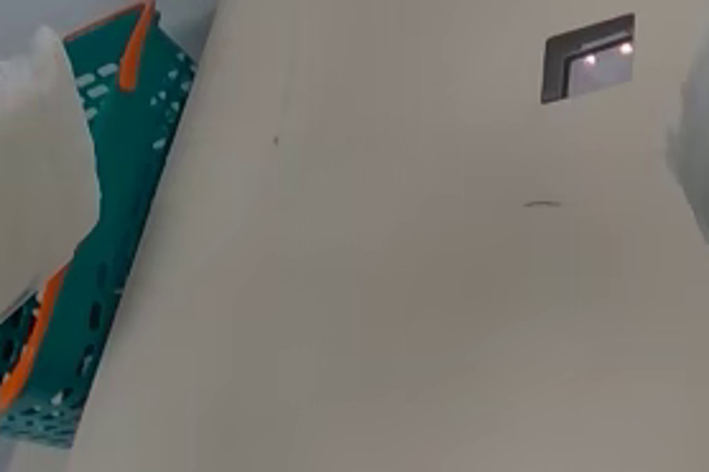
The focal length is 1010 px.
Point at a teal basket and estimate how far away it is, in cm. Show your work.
Location: (131, 75)
Endpoints: (28, 438), (144, 4)
Size in pixels = √((144 − 28)² + (438 − 4)²) = 449 px
Real size ≈ 37.0 cm
Depth = focal length × real size / size in pixels = 1010 × 37.0 / 449 = 83.2 cm
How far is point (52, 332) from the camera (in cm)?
71.9
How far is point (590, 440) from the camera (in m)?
0.479
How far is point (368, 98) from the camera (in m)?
0.710
